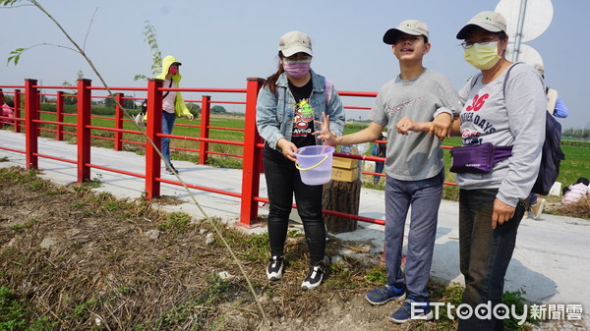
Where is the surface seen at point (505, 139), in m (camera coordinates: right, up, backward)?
(0.92, 0.11, -1.64)

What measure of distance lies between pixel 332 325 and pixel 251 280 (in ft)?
2.14

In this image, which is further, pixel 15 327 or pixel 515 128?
pixel 15 327

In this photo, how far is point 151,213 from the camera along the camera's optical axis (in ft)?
12.0

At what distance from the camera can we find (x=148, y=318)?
2387mm

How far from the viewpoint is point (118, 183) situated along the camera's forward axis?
187 inches

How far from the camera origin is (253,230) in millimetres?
3236

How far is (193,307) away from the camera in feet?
7.80

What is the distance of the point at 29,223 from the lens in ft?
11.5

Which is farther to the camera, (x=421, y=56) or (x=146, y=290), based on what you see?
(x=146, y=290)

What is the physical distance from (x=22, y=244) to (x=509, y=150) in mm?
3708

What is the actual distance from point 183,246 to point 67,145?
6.86 meters

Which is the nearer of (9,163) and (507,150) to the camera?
(507,150)

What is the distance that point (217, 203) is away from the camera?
4086mm

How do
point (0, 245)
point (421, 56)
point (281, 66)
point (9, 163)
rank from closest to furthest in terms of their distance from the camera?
point (421, 56) → point (281, 66) → point (0, 245) → point (9, 163)

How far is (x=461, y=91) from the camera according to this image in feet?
6.51

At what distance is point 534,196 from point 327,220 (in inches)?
108

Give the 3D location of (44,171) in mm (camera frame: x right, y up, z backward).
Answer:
(-3473, -82, -5227)

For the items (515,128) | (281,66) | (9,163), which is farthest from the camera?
(9,163)

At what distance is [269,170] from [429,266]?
1.14 meters

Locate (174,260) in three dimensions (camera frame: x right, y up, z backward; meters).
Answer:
(-0.90, -0.71, -2.82)

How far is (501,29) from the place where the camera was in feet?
5.47

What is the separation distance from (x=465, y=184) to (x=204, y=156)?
585cm
